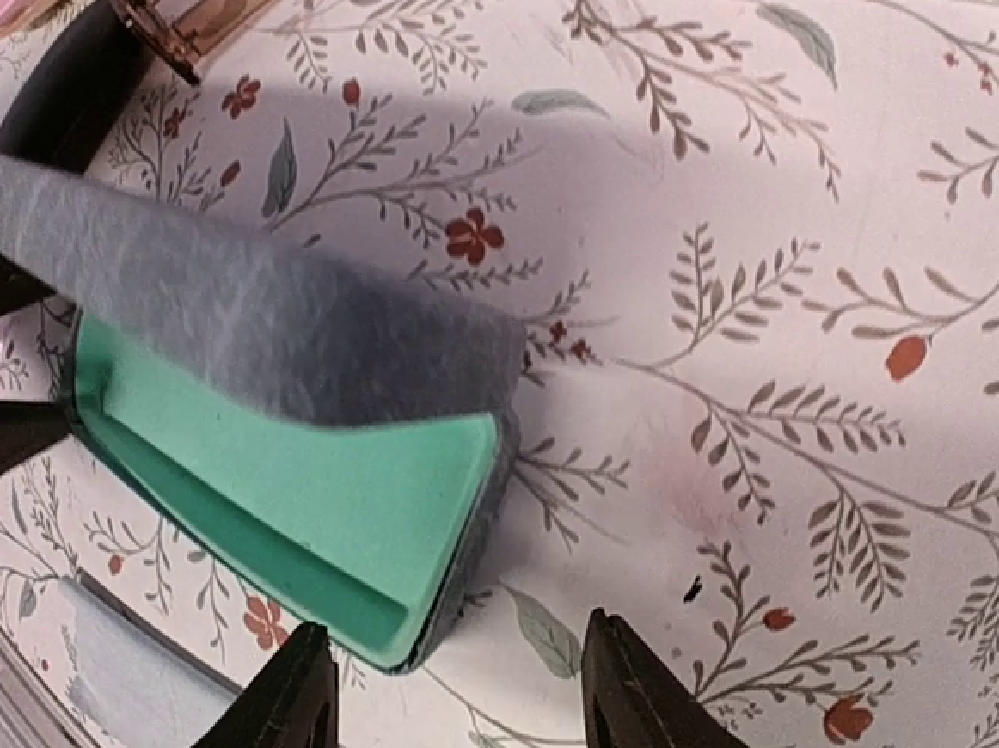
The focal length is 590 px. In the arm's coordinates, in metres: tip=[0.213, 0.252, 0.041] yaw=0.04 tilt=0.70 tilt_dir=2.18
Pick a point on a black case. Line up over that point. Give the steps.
Black case: at (79, 85)
Where the gripper would land: (520, 596)
Error right in the image ~ -0.161 m
Error up in the image ~ 0.169 m
Image right, in the arm's axes = (cos(yaw), sin(yaw)) = (cos(0.04), sin(0.04)) = (0.999, 0.040)
Image up, in the arm's axes = (-sin(yaw), cos(yaw)) = (-0.040, 0.999)
Move = error right * image right + error up * image up = -0.161 * (0.999, 0.040) + 0.169 * (-0.040, 0.999) = (-0.168, 0.162) m
New position = tip + move = (0.213, 0.252) + (-0.168, 0.162) = (0.045, 0.414) m
Distance to move = sqrt((-0.168)**2 + 0.162**2) = 0.233 m
Already lined up (within 0.02 m)? 0.233 >= 0.02, so no
